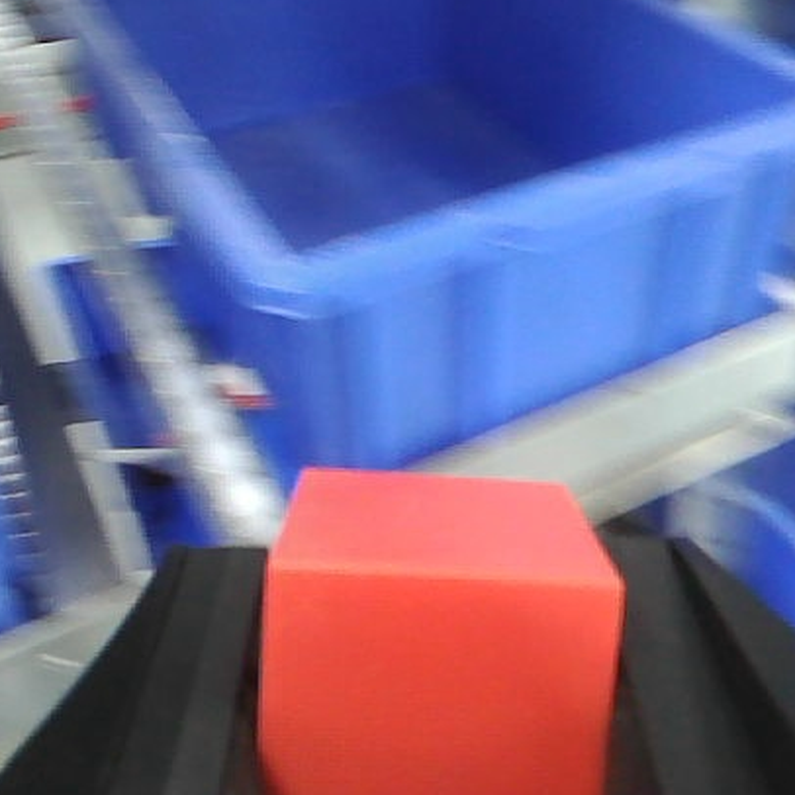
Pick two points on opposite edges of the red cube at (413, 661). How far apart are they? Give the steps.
Physical span ≈ 3.4 cm
Endpoints: (262, 655), (614, 671)
Span in pixels = √((614 − 262)² + (671 − 655)²) = 352 px
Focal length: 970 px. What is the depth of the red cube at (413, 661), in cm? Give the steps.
Distance = focal length × physical span ÷ span in pixels = 970 × 3.4 ÷ 352 = 9.4 cm
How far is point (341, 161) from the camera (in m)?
0.811
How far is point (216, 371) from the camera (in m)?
0.592
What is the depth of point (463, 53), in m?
0.869
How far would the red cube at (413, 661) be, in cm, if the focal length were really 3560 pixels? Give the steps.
Distance = focal length × physical span ÷ span in pixels = 3560 × 3.4 ÷ 352 = 34.4 cm
